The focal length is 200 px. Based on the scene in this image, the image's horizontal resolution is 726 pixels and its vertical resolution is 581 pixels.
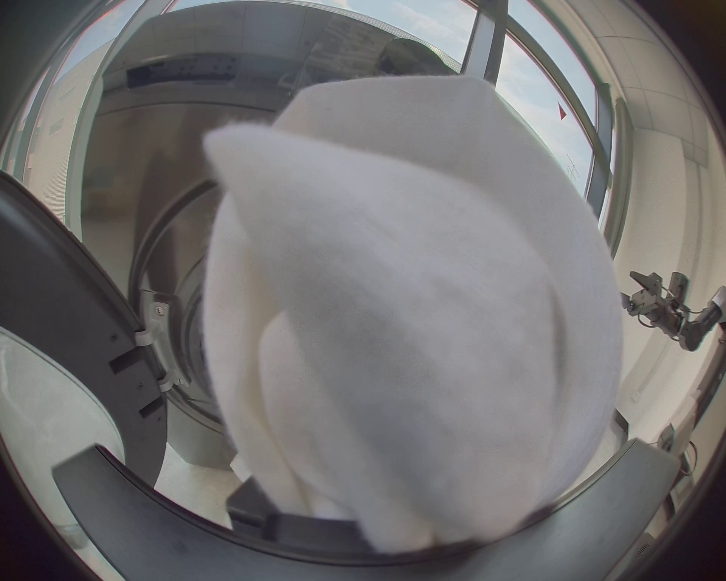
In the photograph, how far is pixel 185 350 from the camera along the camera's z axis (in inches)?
7.01

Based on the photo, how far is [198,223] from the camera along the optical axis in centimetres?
13.6

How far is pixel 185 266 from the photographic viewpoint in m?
0.147

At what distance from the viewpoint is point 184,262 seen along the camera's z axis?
14.5cm
